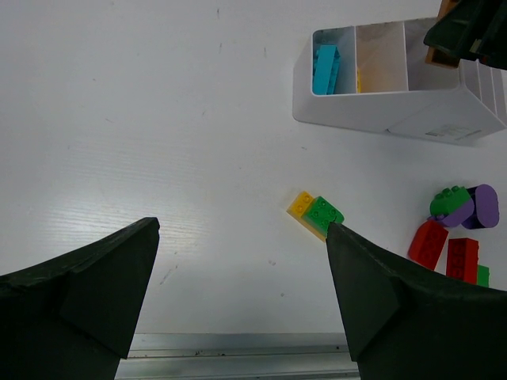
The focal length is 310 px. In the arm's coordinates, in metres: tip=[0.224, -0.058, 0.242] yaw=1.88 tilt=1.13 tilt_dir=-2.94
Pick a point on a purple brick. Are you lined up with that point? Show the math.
Purple brick: pixel (485, 217)
Going straight down, the gripper lands at: (205, 250)
Error right in the picture ≈ 0.384 m
Error up in the picture ≈ 0.052 m
Picture right, in the arm's axes = (cos(yaw), sin(yaw)) = (cos(1.88), sin(1.88)) = (-0.304, 0.953)
Picture up, in the arm's axes = (-sin(yaw), cos(yaw)) = (-0.953, -0.304)
Move = error right · picture right + error up · picture up = 0.384 · (-0.304, 0.953) + 0.052 · (-0.953, -0.304) = (-0.166, 0.350) m
Goal = tip + move = (0.224, -0.058) + (-0.166, 0.350) = (0.058, 0.292) m
Distance to move = √((-0.166)² + 0.350²) = 0.387 m
Lined up (within 0.02 m)? 0.387 ≥ 0.02, so no
